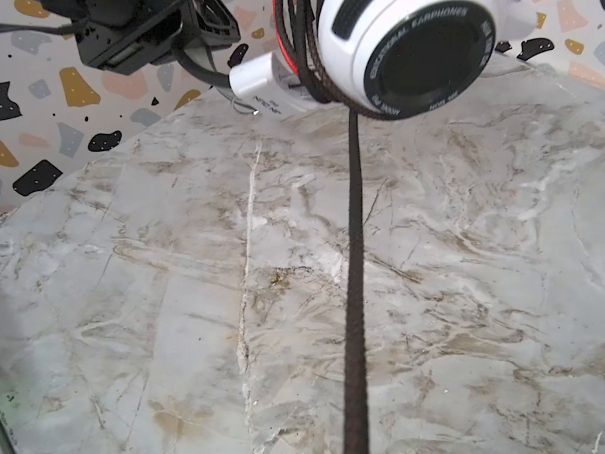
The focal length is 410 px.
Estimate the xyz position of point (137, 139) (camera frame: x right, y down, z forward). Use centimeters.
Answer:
(-21.6, -10.6, 59.8)

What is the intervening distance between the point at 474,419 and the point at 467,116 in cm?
35.9

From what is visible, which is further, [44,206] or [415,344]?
[44,206]

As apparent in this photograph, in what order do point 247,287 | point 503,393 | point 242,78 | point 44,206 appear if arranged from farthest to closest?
point 44,206
point 247,287
point 503,393
point 242,78

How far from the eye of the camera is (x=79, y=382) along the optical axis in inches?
14.76

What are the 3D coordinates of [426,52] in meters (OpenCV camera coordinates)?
(0.062, -0.079, 0.204)

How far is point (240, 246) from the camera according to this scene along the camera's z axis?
0.443 meters

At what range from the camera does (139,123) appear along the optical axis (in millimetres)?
685

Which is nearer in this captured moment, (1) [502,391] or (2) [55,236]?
(1) [502,391]

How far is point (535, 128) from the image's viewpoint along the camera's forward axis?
1.574 ft

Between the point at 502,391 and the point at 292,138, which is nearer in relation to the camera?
the point at 502,391

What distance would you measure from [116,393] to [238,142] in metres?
0.317

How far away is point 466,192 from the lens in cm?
43.5

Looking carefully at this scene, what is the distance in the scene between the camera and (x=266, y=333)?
370mm

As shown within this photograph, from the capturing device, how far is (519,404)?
0.287 m

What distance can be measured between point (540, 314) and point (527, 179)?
16.1 centimetres

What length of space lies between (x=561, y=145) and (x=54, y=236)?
58.8 centimetres

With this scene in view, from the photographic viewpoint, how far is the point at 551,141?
1.515 ft

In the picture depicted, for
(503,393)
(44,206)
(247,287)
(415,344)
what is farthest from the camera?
(44,206)

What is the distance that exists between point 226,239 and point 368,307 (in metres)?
0.173

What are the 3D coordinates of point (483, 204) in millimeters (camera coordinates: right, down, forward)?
(193, -22, 419)

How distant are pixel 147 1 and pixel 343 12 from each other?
0.128 metres

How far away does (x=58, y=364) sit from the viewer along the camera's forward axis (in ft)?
1.284
